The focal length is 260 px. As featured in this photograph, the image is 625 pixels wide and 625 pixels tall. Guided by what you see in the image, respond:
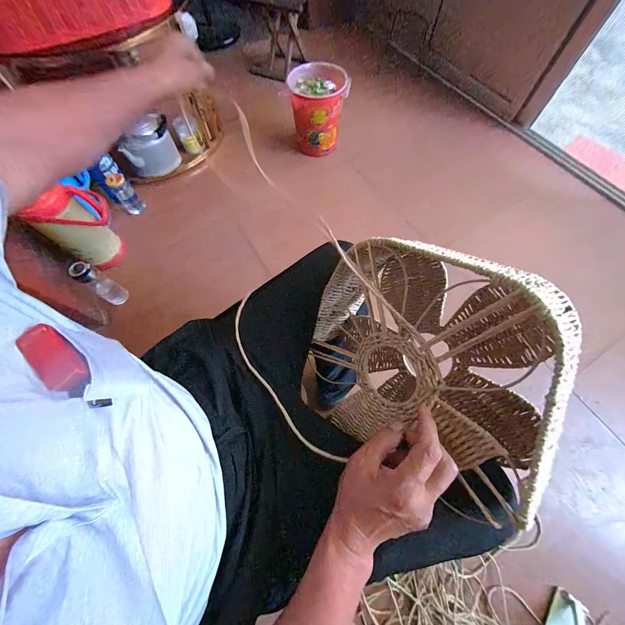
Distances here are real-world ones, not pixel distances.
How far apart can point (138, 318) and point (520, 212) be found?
179.8cm

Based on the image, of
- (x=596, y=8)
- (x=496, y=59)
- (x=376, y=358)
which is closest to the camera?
(x=376, y=358)

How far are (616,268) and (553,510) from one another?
930 millimetres

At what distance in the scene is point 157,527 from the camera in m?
0.235

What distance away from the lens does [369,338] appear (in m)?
0.373

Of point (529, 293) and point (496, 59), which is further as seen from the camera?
point (496, 59)

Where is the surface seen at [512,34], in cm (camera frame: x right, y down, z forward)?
(84.4, -117.2, 111.3)

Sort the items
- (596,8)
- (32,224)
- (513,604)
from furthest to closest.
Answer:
(596,8) > (32,224) > (513,604)

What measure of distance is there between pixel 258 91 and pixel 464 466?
4.559ft

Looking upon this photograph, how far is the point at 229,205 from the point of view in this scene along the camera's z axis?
1.292 metres

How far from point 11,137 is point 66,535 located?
37.9 centimetres

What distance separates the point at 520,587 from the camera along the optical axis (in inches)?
24.76

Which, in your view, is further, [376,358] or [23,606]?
[376,358]

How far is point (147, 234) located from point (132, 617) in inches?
49.16

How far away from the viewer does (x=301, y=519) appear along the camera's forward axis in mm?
341

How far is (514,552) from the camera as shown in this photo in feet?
2.163

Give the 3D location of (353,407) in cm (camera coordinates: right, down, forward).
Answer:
(6.4, 14.7, 41.1)

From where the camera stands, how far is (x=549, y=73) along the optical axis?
1.111 meters

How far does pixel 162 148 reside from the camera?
1.049 m

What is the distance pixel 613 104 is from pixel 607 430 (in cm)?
194.8

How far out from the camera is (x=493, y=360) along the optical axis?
1.172ft

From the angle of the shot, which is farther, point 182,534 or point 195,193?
point 195,193

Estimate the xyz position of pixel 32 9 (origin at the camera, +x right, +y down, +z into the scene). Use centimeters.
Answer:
(-69.2, -74.7, 65.1)
